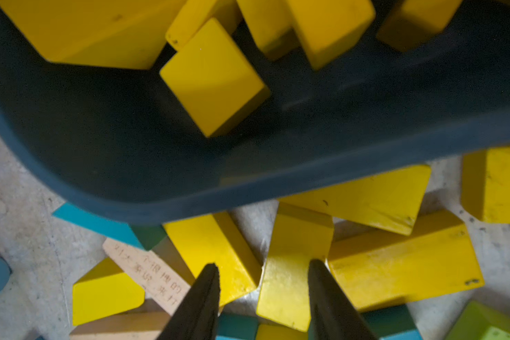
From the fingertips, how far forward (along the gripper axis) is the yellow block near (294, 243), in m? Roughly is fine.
0.01m
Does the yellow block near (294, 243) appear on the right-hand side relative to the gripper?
Yes
